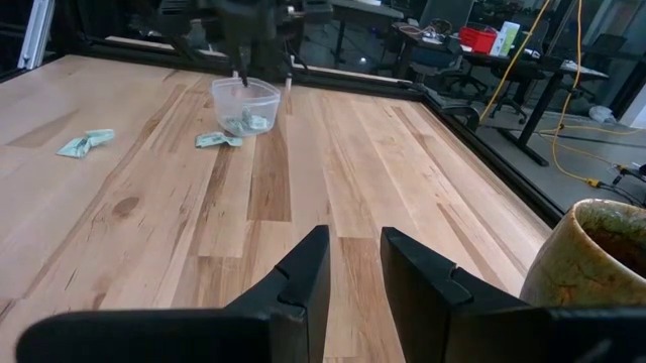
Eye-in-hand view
How far is the brown opaque cup from the end of the gripper fingers? I need it in m.
Answer:
approx. 0.153 m
